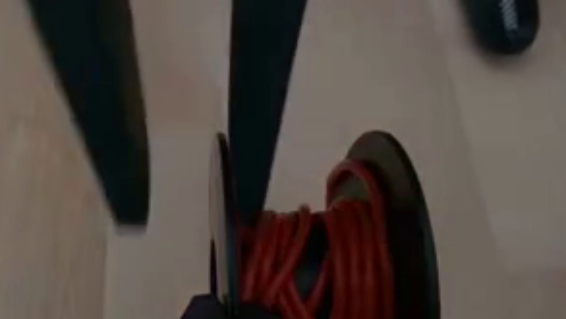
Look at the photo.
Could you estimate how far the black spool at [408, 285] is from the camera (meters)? I'd estimate 0.123 meters.
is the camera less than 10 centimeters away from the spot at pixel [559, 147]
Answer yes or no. no
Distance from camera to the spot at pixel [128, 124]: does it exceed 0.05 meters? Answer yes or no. yes
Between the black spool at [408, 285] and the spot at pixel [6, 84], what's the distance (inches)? It's about 8.2 inches.
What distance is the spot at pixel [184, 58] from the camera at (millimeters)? Approximately 266 millimeters.
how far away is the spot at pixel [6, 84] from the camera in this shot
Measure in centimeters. It's 26.1 centimeters away.
